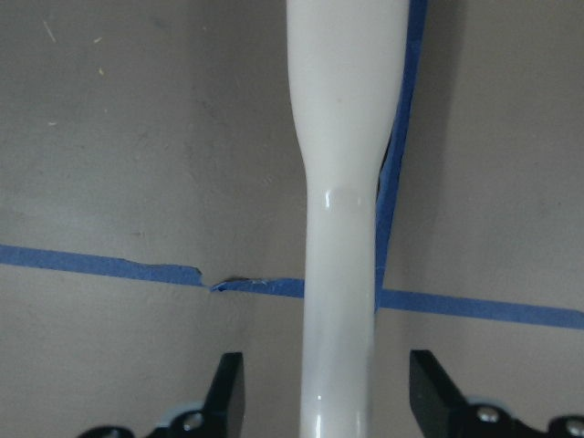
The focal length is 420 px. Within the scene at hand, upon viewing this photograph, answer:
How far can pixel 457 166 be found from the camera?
0.191m

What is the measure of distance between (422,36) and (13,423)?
0.952ft

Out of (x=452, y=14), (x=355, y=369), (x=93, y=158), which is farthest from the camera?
(x=93, y=158)

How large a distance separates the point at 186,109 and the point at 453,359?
0.178m

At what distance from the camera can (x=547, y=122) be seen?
0.185 metres

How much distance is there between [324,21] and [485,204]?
0.379 ft

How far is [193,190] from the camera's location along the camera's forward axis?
199mm

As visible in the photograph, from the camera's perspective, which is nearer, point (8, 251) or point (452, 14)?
point (452, 14)

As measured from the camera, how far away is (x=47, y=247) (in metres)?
0.209

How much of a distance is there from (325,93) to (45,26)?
0.136 metres

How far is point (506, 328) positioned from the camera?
0.209 metres

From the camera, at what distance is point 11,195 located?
0.203 m

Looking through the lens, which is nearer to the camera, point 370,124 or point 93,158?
point 370,124

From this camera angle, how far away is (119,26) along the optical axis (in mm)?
183

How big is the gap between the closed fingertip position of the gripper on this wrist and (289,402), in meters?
0.076

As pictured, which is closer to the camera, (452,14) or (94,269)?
(452,14)

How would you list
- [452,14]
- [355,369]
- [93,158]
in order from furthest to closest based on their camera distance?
[93,158] > [452,14] > [355,369]

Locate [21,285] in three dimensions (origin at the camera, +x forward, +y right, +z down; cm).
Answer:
(21.4, -13.8, 3.3)

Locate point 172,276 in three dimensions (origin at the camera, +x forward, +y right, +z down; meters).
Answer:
(0.210, -0.060, 0.028)

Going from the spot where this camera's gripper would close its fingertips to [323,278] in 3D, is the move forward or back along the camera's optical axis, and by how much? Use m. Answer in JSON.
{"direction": "back", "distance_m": 0.021}

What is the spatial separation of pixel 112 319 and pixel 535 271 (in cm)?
21.0

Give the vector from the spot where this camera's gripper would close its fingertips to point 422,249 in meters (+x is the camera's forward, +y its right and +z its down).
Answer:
(0.041, 0.049, -0.044)

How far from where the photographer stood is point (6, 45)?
187 mm

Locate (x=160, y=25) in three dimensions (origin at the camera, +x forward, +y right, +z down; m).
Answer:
(0.182, -0.057, -0.084)

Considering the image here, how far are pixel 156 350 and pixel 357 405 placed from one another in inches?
4.81

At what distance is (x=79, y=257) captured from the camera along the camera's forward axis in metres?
0.209

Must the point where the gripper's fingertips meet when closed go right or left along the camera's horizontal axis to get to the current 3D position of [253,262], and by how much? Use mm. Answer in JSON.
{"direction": "left", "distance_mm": 32}
